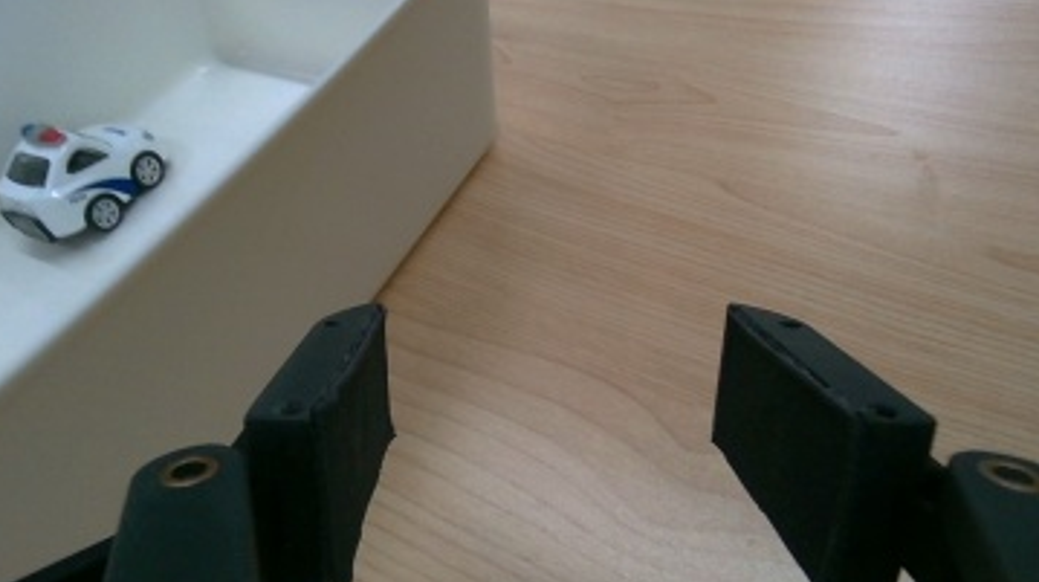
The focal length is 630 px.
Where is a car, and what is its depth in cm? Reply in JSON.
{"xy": [76, 180], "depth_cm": 24.7}
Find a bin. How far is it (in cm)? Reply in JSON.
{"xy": [319, 183], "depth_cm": 16.5}
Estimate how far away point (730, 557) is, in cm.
16.5
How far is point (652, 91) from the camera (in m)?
0.280
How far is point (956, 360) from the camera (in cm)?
18.9
